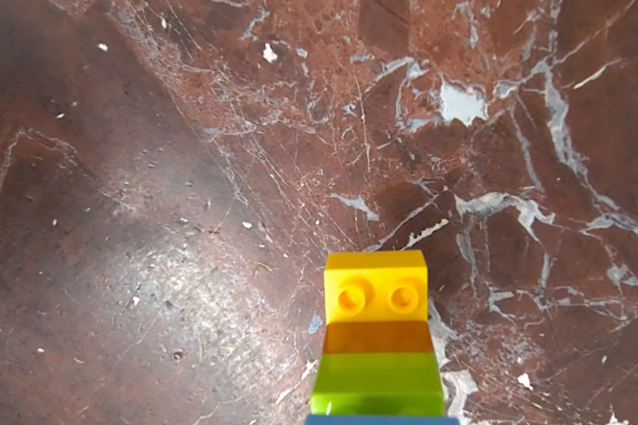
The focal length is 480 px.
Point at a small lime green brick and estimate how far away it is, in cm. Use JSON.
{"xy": [366, 383], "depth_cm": 11.8}
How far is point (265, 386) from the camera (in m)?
0.22
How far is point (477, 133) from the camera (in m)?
0.20
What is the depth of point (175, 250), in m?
0.20
